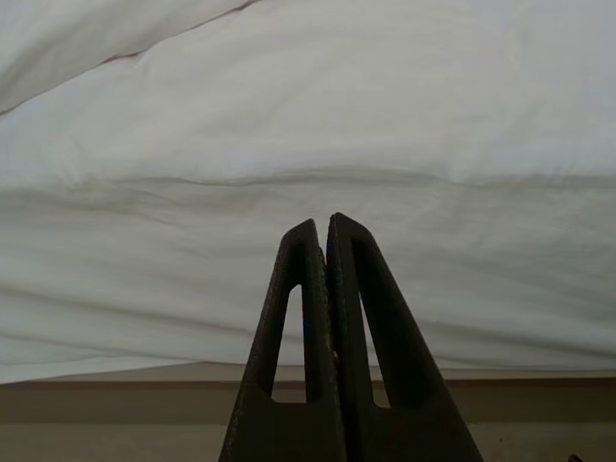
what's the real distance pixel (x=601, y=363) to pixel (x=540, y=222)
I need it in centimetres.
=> around 18.4 centimetres
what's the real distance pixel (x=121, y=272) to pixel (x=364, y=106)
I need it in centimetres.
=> around 22.0 centimetres
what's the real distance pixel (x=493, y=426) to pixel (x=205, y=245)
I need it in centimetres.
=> around 55.5 centimetres
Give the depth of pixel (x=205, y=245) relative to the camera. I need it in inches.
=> around 16.0 inches
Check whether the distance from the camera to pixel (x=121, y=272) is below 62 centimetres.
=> yes
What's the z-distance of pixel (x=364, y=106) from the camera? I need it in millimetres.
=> around 381 millimetres
